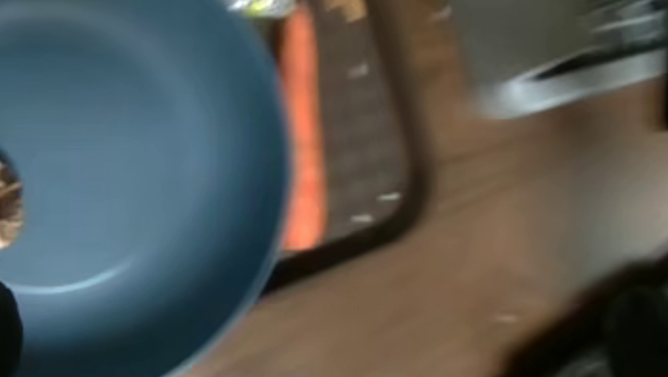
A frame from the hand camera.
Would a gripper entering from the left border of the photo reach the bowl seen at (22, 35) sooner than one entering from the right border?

yes

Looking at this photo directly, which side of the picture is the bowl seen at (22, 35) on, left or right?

left

